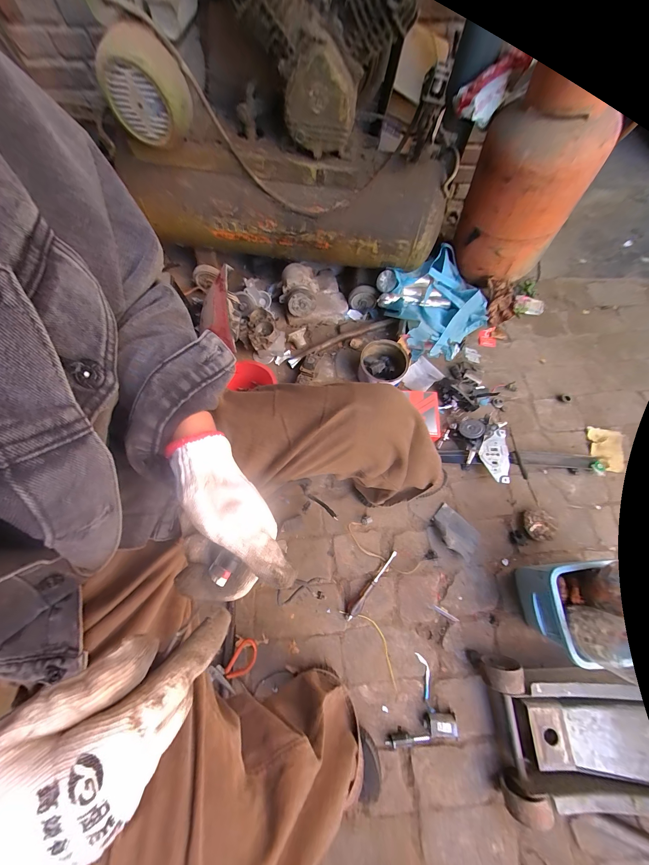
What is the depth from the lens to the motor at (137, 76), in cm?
58.9
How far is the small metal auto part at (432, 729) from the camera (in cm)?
64.4
